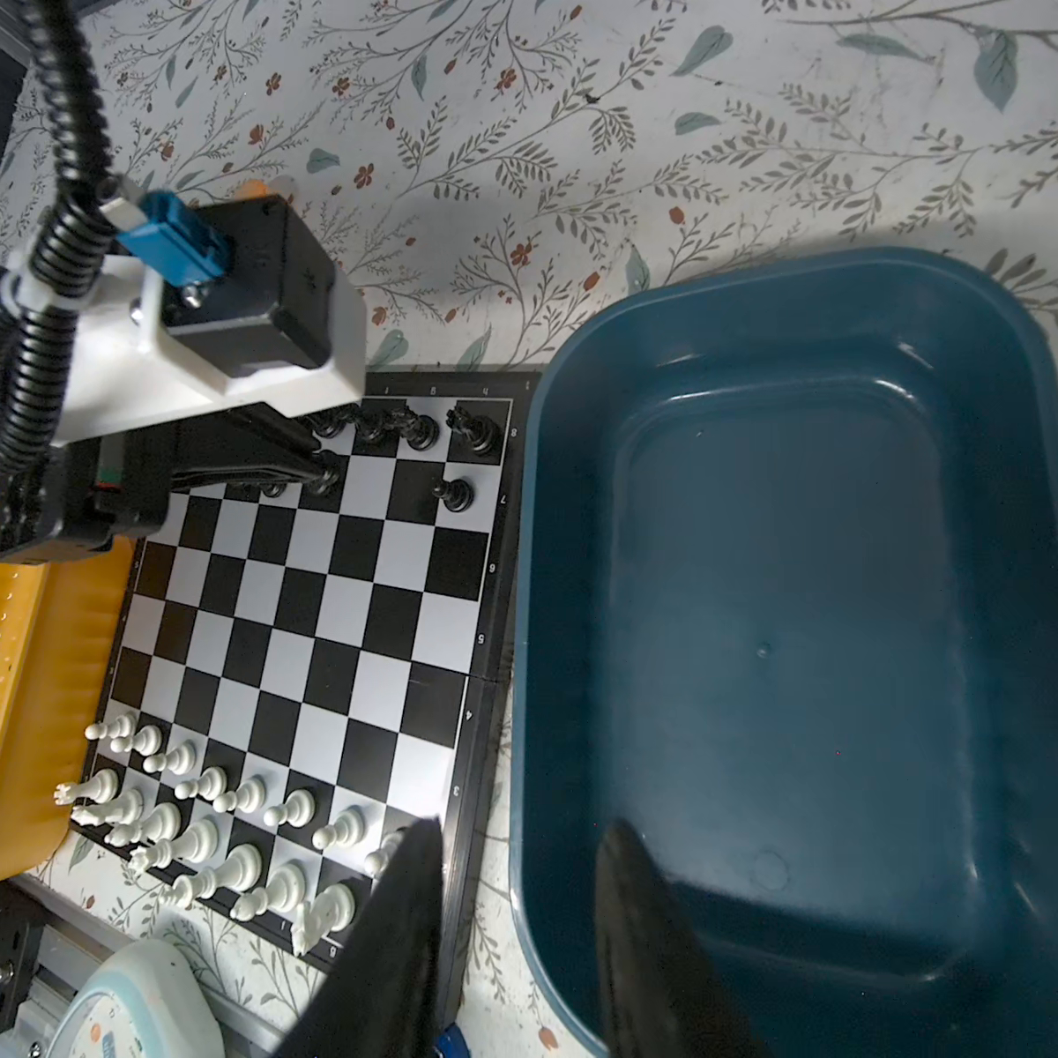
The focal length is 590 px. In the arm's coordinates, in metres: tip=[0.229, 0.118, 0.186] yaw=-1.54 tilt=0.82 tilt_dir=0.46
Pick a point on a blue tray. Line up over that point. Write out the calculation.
Blue tray: pixel (808, 666)
Where the gripper would land: (685, 744)
Error right in the image ≈ 0.050 m
Error up in the image ≈ 0.028 m
Image right, in the arm's axes = (cos(yaw), sin(yaw)) = (cos(-1.54), sin(-1.54)) = (0.031, -1.000)
Image up, in the arm's axes = (-sin(yaw), cos(yaw)) = (1.000, 0.031)
Move = error right × image right + error up × image up = 0.050 × (0.031, -1.000) + 0.028 × (1.000, 0.031) = (0.030, -0.049) m
Goal = tip + move = (0.229, 0.118) + (0.030, -0.049) = (0.259, 0.069) m
Distance to move = √(0.030² + (-0.049)²) = 0.057 m
Lined up to begin with (within 0.02 m)? 0.057 ≥ 0.02, so no
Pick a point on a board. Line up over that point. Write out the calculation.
Board: pixel (314, 629)
Where the gripper would land: (685, 744)
Error right in the image ≈ -0.191 m
Error up in the image ≈ 0.051 m
Image right, in the arm's axes = (cos(yaw), sin(yaw)) = (cos(-1.54), sin(-1.54)) = (0.031, -1.000)
Image up, in the arm's axes = (-sin(yaw), cos(yaw)) = (1.000, 0.031)
Move = error right × image right + error up × image up = -0.191 × (0.031, -1.000) + 0.051 × (1.000, 0.031) = (0.045, 0.193) m
Goal = tip + move = (0.229, 0.118) + (0.045, 0.193) = (0.274, 0.311) m
Distance to move = √(0.045² + 0.193²) = 0.198 m
Lined up to begin with (within 0.02 m)? 0.198 ≥ 0.02, so no
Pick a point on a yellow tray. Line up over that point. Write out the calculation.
Yellow tray: pixel (26, 689)
Where the gripper would land: (685, 744)
Error right in the image ≈ -0.373 m
Error up in the image ≈ 0.023 m
Image right, in the arm's axes = (cos(yaw), sin(yaw)) = (cos(-1.54), sin(-1.54)) = (0.031, -1.000)
Image up, in the arm's axes = (-sin(yaw), cos(yaw)) = (1.000, 0.031)
Move = error right × image right + error up × image up = -0.373 × (0.031, -1.000) + 0.023 × (1.000, 0.031) = (0.011, 0.374) m
Goal = tip + move = (0.229, 0.118) + (0.011, 0.374) = (0.240, 0.492) m
Distance to move = √(0.011² + 0.374²) = 0.374 m
Lined up to begin with (within 0.02 m)? 0.374 ≥ 0.02, so no
